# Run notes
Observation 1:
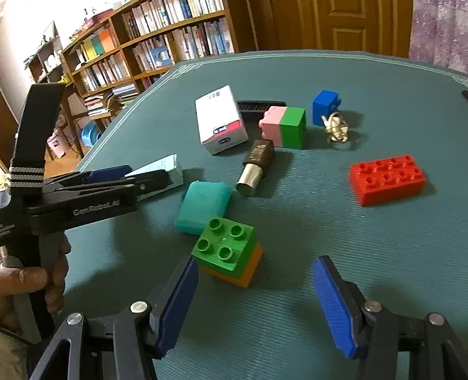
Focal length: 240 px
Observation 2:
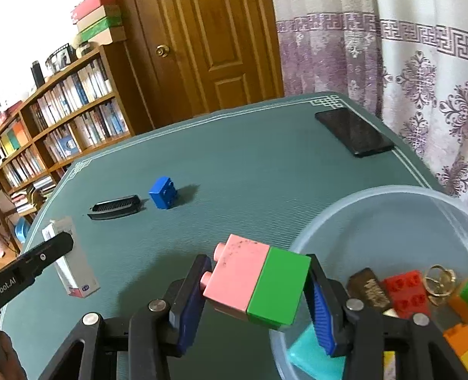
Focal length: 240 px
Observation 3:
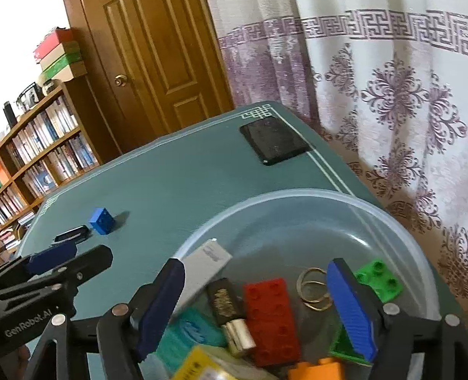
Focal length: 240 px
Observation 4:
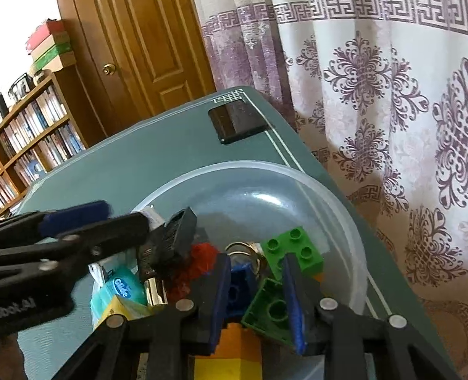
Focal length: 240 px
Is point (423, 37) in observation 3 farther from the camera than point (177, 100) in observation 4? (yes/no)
no
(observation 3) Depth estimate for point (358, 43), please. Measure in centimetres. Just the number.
26.7
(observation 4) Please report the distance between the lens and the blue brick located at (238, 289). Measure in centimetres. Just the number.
13.9
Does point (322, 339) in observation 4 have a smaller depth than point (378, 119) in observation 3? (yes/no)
yes
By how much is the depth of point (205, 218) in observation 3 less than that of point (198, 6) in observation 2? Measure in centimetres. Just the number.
63.8
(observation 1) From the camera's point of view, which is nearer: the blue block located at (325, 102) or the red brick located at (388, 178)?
red brick
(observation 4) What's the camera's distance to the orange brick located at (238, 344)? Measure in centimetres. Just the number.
11.2
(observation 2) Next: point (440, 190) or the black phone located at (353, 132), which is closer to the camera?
point (440, 190)
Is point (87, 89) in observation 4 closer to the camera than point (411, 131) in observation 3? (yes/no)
no
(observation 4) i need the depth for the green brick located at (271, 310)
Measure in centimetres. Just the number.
11.9
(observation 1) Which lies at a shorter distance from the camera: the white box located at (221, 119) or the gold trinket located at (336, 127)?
gold trinket
